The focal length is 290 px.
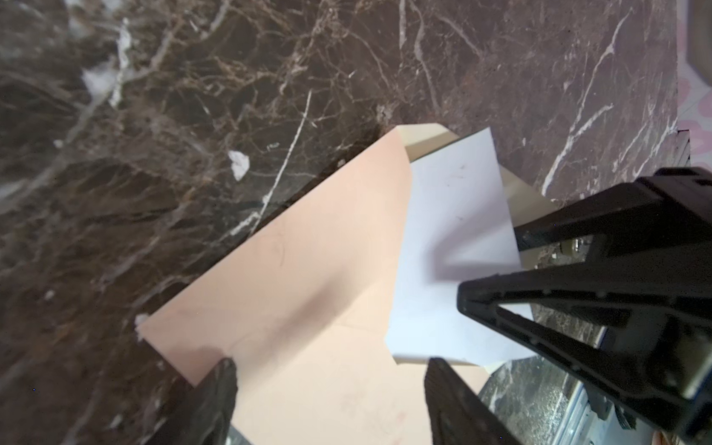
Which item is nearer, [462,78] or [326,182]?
[326,182]

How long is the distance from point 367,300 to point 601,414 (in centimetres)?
37.2

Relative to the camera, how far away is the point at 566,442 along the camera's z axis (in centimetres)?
31.1

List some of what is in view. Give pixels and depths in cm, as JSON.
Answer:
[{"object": "white letter", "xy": [449, 230], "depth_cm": 14.1}]

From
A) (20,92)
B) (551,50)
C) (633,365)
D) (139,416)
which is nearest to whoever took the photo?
(20,92)

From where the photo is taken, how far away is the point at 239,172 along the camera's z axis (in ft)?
0.29

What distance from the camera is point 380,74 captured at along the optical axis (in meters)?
0.12

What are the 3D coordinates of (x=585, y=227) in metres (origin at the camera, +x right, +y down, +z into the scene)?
(0.098, 0.001, 0.134)

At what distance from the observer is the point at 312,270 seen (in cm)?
11.0

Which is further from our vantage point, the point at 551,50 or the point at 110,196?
the point at 551,50

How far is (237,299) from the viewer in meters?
0.09

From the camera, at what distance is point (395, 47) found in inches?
4.73

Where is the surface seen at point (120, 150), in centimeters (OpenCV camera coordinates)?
(-6.3, -1.8, 7.0)

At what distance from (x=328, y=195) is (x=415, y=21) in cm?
8.2

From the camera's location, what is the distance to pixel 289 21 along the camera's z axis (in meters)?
0.09

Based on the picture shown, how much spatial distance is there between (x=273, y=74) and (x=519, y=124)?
16.0 centimetres

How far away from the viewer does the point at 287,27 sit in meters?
0.09

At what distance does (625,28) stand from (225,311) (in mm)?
381
